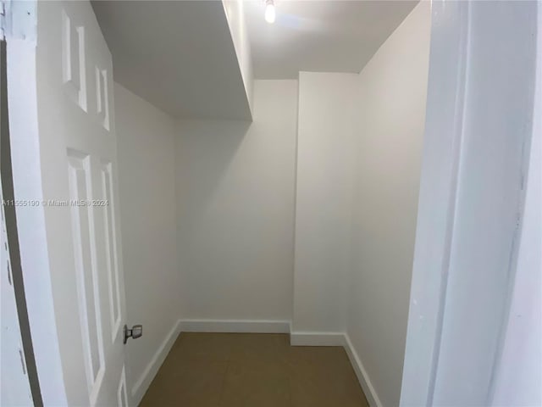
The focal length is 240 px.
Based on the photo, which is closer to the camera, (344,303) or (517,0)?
(517,0)

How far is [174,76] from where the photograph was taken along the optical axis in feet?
4.28

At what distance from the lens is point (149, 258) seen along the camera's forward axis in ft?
6.15

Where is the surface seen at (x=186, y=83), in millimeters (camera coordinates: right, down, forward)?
(-486, -691, 1396)

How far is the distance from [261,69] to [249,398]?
2527 millimetres

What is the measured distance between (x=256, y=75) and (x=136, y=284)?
1.94m

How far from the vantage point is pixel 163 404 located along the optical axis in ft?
5.46

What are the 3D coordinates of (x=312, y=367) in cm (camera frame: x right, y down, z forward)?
(34, 136, 201)

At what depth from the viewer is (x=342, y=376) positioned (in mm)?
1927

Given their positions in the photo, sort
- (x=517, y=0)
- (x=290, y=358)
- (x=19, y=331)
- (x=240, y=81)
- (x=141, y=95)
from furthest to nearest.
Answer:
1. (x=290, y=358)
2. (x=141, y=95)
3. (x=240, y=81)
4. (x=19, y=331)
5. (x=517, y=0)

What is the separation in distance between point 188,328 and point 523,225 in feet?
9.03

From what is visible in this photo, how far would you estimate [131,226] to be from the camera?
1620mm

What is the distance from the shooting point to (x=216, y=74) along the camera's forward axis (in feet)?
4.13

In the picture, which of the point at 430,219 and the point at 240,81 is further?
the point at 240,81

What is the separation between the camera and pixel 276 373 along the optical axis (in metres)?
1.93

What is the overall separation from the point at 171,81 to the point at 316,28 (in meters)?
0.93

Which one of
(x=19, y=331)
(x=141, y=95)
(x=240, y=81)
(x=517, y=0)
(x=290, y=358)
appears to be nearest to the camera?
(x=517, y=0)

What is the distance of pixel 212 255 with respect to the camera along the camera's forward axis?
2.44 meters

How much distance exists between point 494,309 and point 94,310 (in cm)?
86

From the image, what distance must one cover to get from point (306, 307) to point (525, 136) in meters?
2.22

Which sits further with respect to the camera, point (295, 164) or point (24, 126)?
point (295, 164)

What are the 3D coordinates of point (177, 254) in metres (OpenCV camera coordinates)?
(-0.94, 0.51, 2.42)

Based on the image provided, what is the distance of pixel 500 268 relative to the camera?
1.23ft
